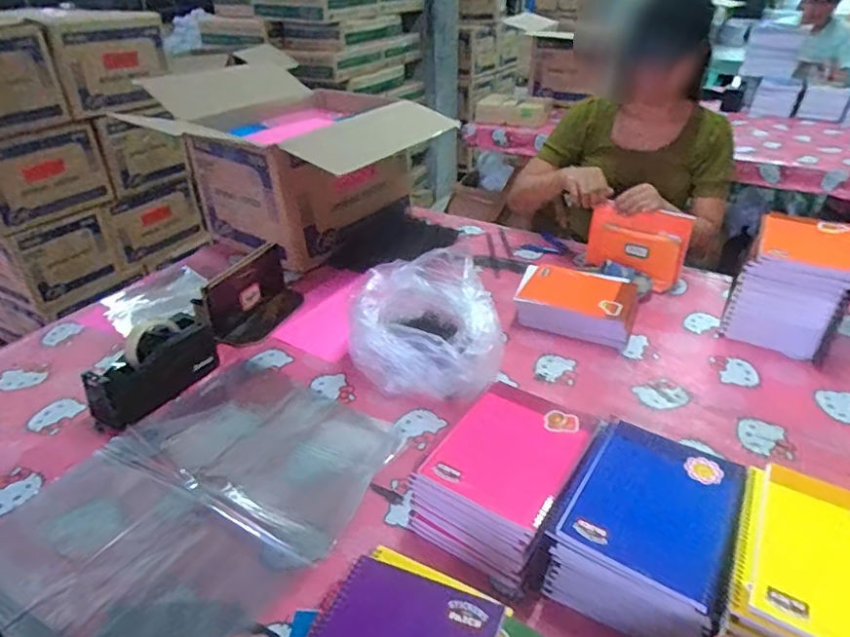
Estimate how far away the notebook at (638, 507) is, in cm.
61.9
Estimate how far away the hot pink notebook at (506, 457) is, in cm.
69.1
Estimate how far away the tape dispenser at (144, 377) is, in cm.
92.7
